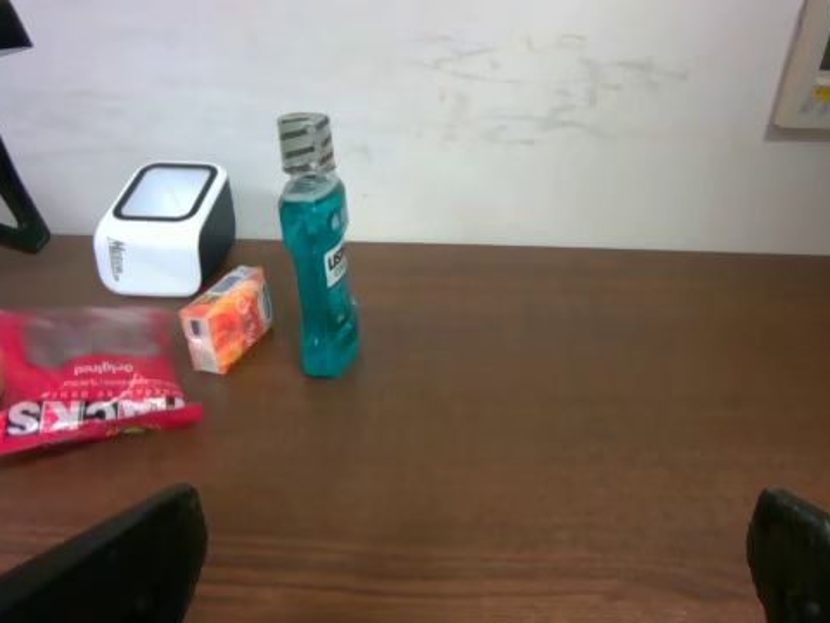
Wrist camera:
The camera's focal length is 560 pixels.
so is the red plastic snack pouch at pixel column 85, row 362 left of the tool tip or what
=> Yes.
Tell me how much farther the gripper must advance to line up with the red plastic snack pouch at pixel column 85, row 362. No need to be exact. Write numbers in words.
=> Nine inches.
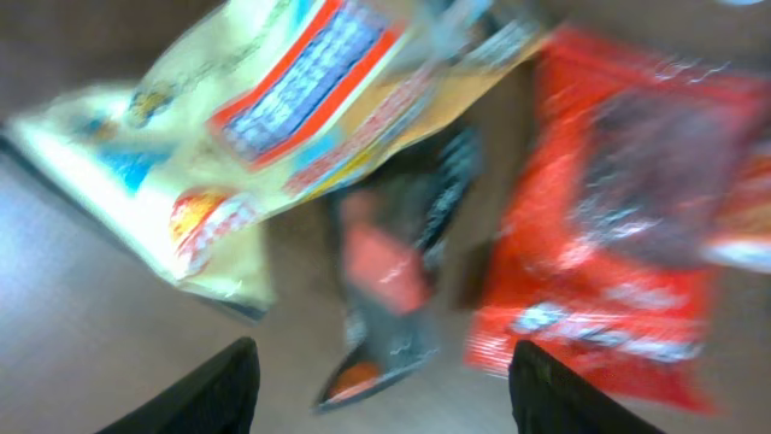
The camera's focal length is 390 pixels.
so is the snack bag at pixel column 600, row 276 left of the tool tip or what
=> No.
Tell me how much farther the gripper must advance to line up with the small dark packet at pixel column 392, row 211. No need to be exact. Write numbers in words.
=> Four inches.
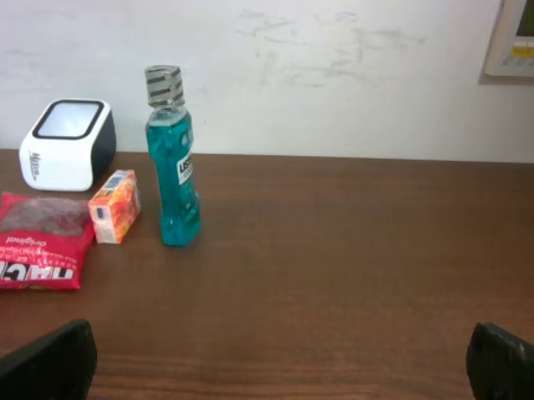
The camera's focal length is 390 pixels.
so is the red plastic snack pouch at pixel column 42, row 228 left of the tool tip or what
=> Yes.
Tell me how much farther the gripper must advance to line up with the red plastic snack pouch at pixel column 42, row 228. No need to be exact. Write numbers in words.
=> Ten inches.
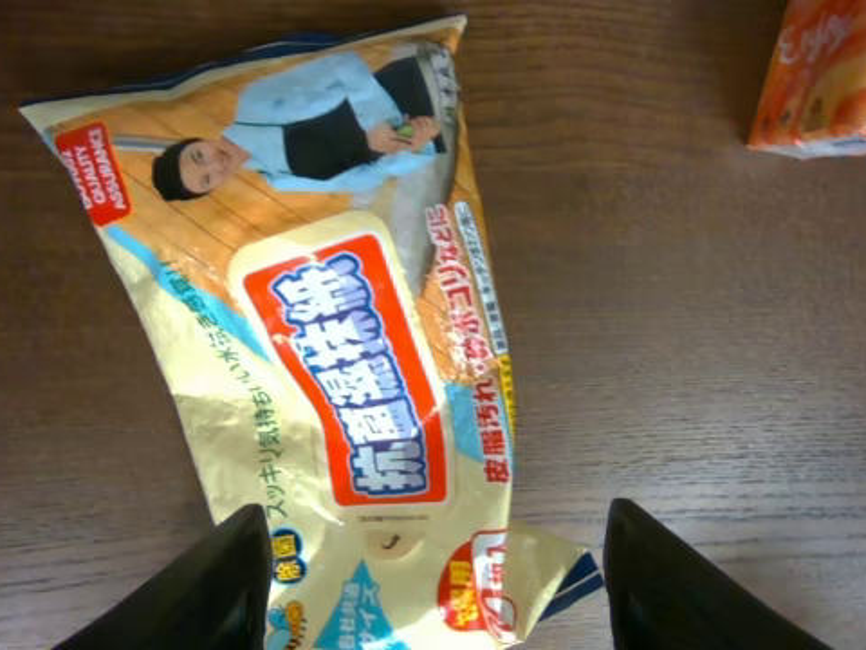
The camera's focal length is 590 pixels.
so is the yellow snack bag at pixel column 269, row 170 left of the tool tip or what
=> Yes.
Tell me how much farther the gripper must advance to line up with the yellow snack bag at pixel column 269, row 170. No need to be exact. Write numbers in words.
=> Four inches.
